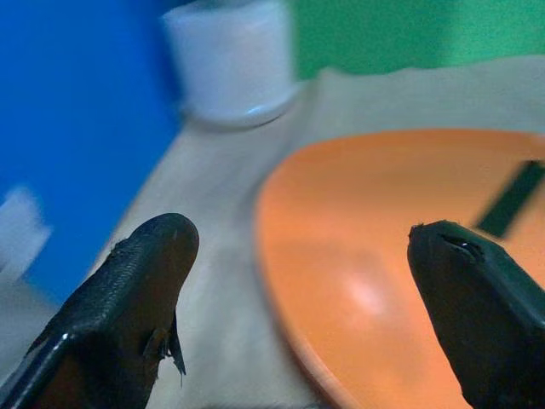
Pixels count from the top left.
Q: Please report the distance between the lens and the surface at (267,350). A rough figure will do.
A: Roughly 17 centimeters.
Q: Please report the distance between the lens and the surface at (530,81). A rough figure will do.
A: Roughly 34 centimeters.
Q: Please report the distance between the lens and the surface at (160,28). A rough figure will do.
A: Roughly 28 centimeters.
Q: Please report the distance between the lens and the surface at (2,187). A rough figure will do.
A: Roughly 16 centimeters.
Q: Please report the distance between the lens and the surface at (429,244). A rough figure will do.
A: Roughly 9 centimeters.
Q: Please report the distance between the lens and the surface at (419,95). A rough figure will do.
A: Roughly 34 centimeters.
